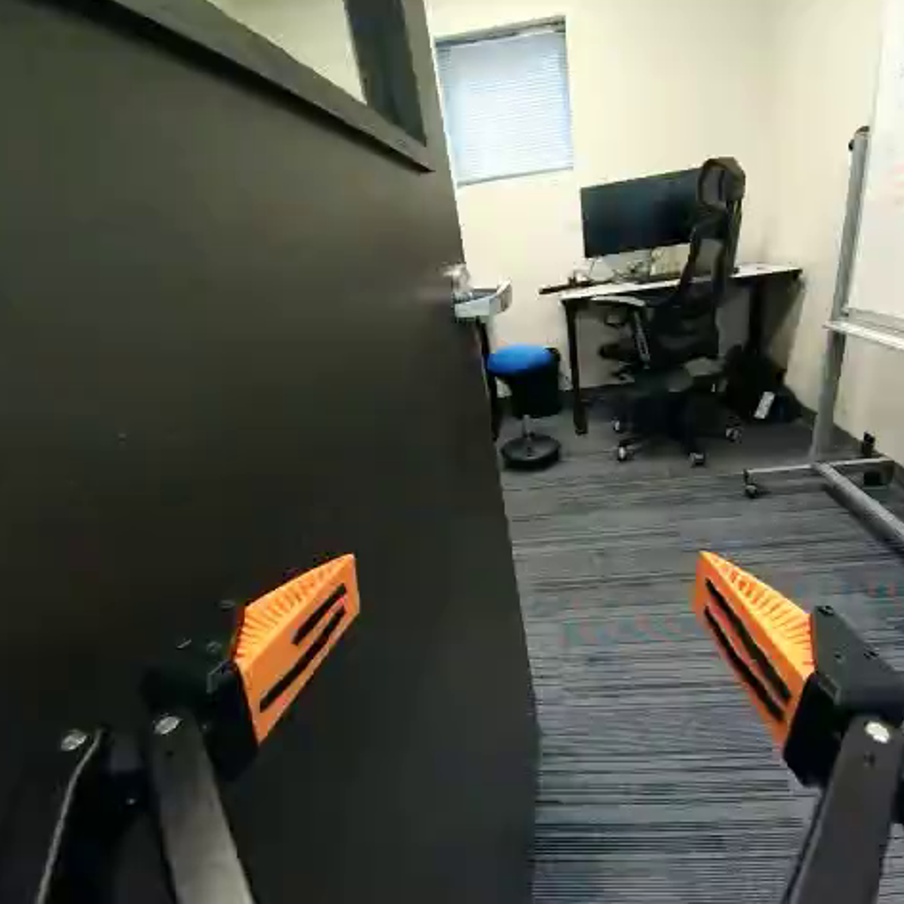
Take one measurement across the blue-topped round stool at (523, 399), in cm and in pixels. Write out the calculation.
True size ≈ 62.2 cm
Edge pixels: (523, 344), (523, 469)
Size in pixels = 469 − 344 = 125 px
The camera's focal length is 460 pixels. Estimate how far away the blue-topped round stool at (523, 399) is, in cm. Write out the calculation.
Distance from the camera = focal length × true size ÷ size in pixels = 460 × 62.2 ÷ 125 = 228.9 cm
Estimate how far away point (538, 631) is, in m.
1.385
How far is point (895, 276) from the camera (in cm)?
130.2
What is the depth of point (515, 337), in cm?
309.5
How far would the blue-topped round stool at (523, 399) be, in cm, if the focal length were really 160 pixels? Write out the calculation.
Distance from the camera = focal length × true size ÷ size in pixels = 160 × 62.2 ÷ 125 = 79.6 cm
